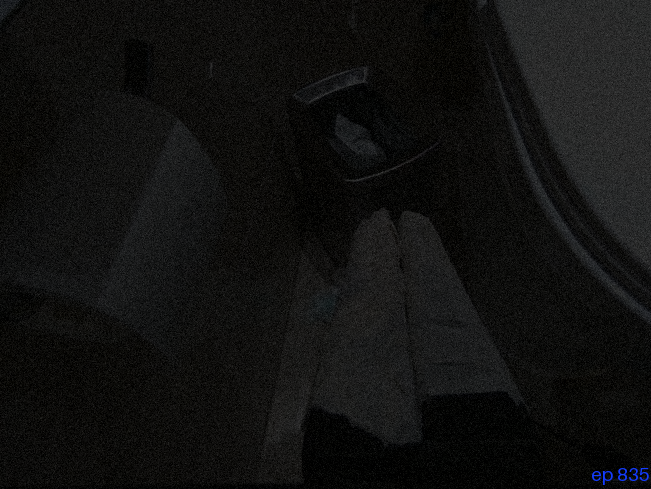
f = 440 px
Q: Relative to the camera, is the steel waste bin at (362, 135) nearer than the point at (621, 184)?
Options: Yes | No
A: No
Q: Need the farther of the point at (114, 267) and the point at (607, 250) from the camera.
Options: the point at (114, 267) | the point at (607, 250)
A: the point at (607, 250)
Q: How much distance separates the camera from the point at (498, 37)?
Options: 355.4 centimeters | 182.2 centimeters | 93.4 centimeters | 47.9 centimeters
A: 47.9 centimeters
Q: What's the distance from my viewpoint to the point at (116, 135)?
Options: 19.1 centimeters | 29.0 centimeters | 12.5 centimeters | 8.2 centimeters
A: 19.1 centimeters
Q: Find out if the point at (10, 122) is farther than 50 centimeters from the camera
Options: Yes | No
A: No
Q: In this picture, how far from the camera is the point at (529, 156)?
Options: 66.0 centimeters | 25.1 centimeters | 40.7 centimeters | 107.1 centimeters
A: 40.7 centimeters
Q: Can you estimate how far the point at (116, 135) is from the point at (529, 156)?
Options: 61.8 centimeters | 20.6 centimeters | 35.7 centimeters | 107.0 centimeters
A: 35.7 centimeters
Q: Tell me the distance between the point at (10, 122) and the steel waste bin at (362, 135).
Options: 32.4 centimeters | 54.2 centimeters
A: 54.2 centimeters
